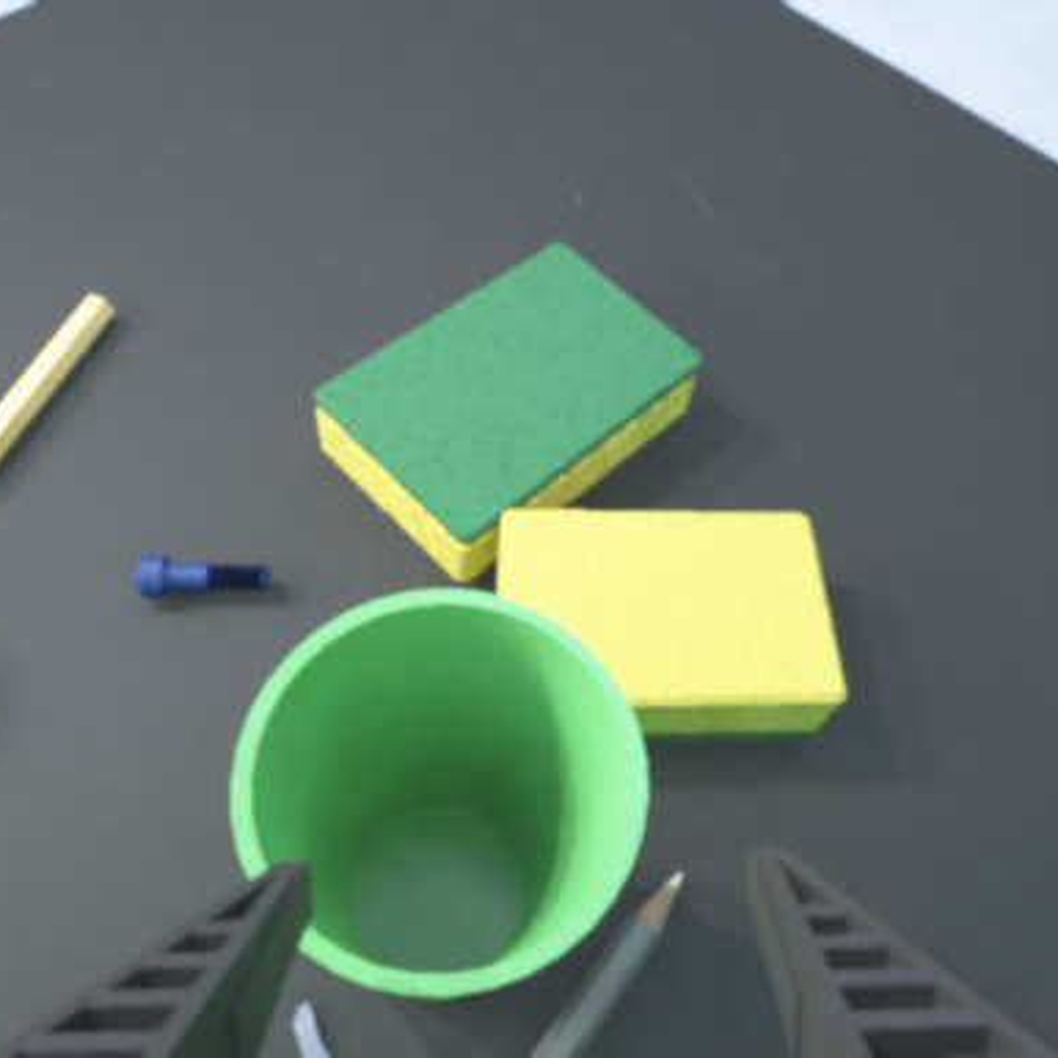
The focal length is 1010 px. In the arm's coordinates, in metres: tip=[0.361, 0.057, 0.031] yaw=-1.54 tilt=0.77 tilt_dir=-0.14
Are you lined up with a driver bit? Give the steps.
Driver bit: pixel (28, 398)
Where the gripper would land, going straight down: (495, 963)
Gap right in the image ≈ -0.145 m
Gap up in the image ≈ 0.169 m
Image right, in the arm's axes = (cos(yaw), sin(yaw)) = (cos(-1.54), sin(-1.54)) = (0.031, -1.000)
Image up, in the arm's axes = (-sin(yaw), cos(yaw)) = (1.000, 0.031)
Move = gap right * image right + gap up * image up = -0.145 * (0.031, -1.000) + 0.169 * (1.000, 0.031) = (0.165, 0.150) m
Goal = tip + move = (0.361, 0.057) + (0.165, 0.150) = (0.526, 0.207) m
Length of the move = sqrt(0.165^2 + 0.150^2) = 0.223 m
Lined up (within 0.02 m)? 0.223 >= 0.02, so no
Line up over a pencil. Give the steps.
Pencil: pixel (607, 979)
Where the gripper would land, going straight down: (495, 963)
Gap right in the image ≈ 0.030 m
Gap up in the image ≈ 0.001 m
Image right, in the arm's axes = (cos(yaw), sin(yaw)) = (cos(-1.54), sin(-1.54)) = (0.031, -1.000)
Image up, in the arm's axes = (-sin(yaw), cos(yaw)) = (1.000, 0.031)
Move = gap right * image right + gap up * image up = 0.030 * (0.031, -1.000) + 0.001 * (1.000, 0.031) = (0.002, -0.030) m
Goal = tip + move = (0.361, 0.057) + (0.002, -0.030) = (0.363, 0.027) m
Length of the move = sqrt(0.002^2 + (-0.030)^2) = 0.030 m
Lined up before moving (within 0.02 m)? 0.030 >= 0.02, so no
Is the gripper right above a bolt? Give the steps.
Bolt: pixel (196, 577)
Where the gripper would land, going straight down: (495, 963)
Gap right in the image ≈ -0.085 m
Gap up in the image ≈ 0.108 m
Image right, in the arm's axes = (cos(yaw), sin(yaw)) = (cos(-1.54), sin(-1.54)) = (0.031, -1.000)
Image up, in the arm's axes = (-sin(yaw), cos(yaw)) = (1.000, 0.031)
Move = gap right * image right + gap up * image up = -0.085 * (0.031, -1.000) + 0.108 * (1.000, 0.031) = (0.105, 0.088) m
Goal = tip + move = (0.361, 0.057) + (0.105, 0.088) = (0.466, 0.145) m
Length of the move = sqrt(0.105^2 + 0.088^2) = 0.137 m
Lined up (within 0.02 m)? 0.137 >= 0.02, so no
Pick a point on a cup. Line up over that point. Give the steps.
Cup: pixel (442, 789)
Where the gripper would land, going straight down: (495, 963)
Gap right in the image ≈ -0.013 m
Gap up in the image ≈ 0.045 m
Image right, in the arm's axes = (cos(yaw), sin(yaw)) = (cos(-1.54), sin(-1.54)) = (0.031, -1.000)
Image up, in the arm's axes = (-sin(yaw), cos(yaw)) = (1.000, 0.031)
Move = gap right * image right + gap up * image up = -0.013 * (0.031, -1.000) + 0.045 * (1.000, 0.031) = (0.045, 0.014) m
Goal = tip + move = (0.361, 0.057) + (0.045, 0.014) = (0.406, 0.071) m
Length of the move = sqrt(0.045^2 + 0.014^2) = 0.047 m
Lined up before moving (within 0.02 m)? 0.047 >= 0.02, so no
